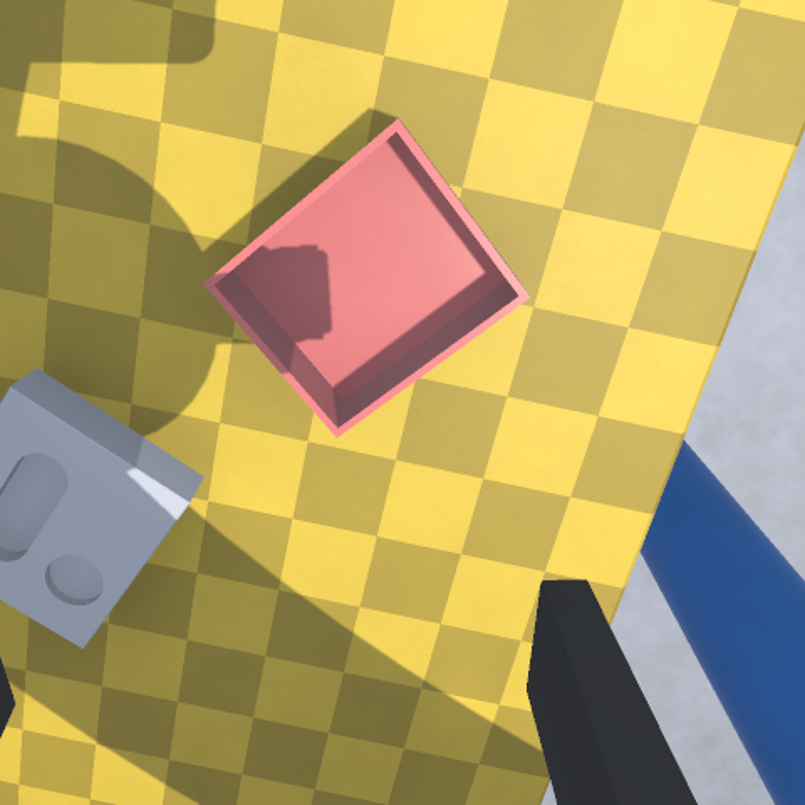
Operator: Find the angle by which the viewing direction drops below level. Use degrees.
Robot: 70 deg
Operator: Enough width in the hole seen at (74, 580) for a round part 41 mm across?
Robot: no
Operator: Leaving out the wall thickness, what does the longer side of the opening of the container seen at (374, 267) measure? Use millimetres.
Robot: 65 mm
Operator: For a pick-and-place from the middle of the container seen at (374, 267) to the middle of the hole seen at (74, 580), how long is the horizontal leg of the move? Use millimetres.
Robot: 144 mm
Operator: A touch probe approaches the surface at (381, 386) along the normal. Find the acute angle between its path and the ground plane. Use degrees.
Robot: 1 deg
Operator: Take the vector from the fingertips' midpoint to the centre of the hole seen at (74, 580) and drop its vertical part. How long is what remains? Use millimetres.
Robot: 130 mm
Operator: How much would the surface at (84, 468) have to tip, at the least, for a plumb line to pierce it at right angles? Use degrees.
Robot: 0 deg
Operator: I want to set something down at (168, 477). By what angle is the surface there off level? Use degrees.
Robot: 89 deg
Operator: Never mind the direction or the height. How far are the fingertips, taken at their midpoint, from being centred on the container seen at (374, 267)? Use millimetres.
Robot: 15 mm
